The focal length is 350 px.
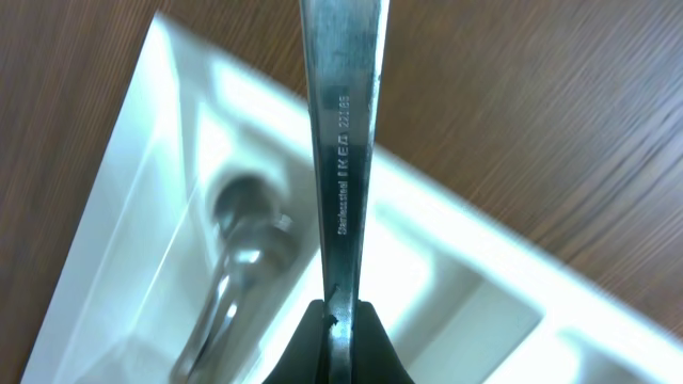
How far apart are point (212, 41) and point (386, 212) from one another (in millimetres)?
142

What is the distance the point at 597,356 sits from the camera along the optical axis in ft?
0.658

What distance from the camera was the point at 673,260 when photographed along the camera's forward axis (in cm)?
18.4

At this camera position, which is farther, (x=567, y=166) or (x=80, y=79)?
(x=80, y=79)

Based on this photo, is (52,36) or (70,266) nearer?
(70,266)

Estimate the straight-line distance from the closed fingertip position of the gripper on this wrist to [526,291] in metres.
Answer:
0.100

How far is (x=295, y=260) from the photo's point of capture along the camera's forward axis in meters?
0.219

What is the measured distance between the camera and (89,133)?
22.8 cm

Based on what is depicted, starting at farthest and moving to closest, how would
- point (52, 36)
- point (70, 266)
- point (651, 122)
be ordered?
point (52, 36) > point (70, 266) > point (651, 122)

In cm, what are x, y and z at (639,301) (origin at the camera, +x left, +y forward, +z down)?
(-16.8, 19.1, 6.2)

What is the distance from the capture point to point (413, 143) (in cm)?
19.3

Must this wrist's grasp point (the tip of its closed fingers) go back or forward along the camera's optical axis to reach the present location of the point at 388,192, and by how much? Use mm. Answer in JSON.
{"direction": "forward", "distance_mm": 56}

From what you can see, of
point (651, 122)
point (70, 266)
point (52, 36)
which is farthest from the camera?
point (52, 36)

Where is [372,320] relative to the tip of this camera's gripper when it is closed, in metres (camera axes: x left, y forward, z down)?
(-0.008, -0.017, -0.006)

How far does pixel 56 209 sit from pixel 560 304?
12.46 inches

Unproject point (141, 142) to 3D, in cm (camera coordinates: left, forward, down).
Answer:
(9.5, 16.6, -2.3)

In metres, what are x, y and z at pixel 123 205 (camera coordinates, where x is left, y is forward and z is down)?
(0.114, 0.182, 0.008)

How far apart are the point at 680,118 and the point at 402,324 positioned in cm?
18.1

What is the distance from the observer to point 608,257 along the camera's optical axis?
18.9cm

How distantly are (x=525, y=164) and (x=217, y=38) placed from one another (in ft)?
0.611

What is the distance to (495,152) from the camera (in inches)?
7.34

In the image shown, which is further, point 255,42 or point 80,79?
point 80,79

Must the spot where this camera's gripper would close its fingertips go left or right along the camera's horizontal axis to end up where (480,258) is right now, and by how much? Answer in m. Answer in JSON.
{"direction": "right", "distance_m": 0.062}

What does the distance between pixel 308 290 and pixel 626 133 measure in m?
0.195

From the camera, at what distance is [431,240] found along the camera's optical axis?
20.2cm

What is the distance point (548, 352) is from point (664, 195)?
108mm

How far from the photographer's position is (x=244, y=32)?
0.640ft
